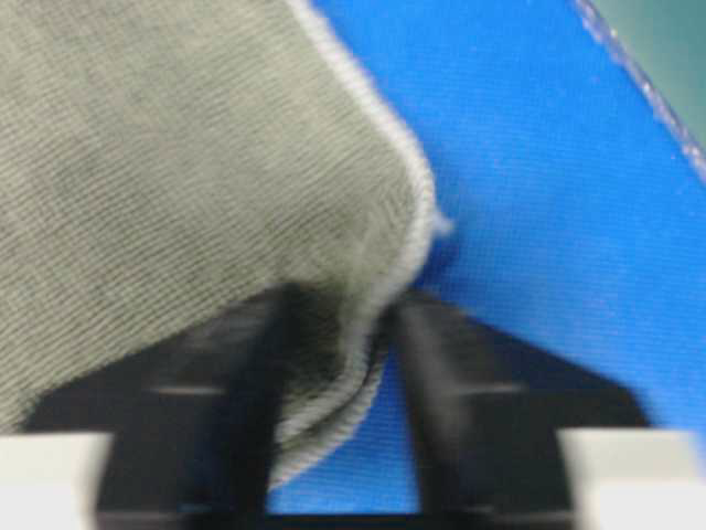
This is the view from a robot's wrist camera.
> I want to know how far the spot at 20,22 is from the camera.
Maybe 17.7 centimeters.
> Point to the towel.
164,155
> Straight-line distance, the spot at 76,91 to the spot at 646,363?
I get 15.7 centimeters.
